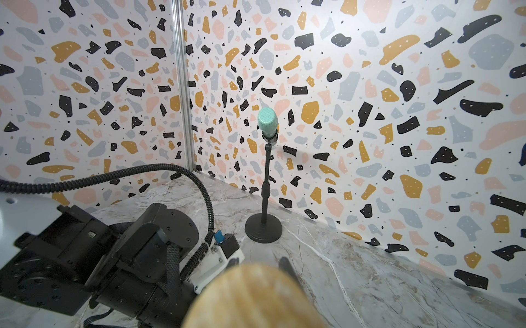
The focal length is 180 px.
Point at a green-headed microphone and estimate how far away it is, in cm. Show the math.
Location: (267, 121)
Endpoints: (258, 125), (278, 124)
Size in the image = √((278 − 258)² + (125 − 124)²) = 20 px
Real size ≈ 4.4 cm
Depth = focal length × real size / size in the image = 180 × 4.4 / 20 = 39.6 cm
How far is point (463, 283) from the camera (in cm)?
45.9
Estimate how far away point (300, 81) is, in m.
0.56
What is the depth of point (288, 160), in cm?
65.8
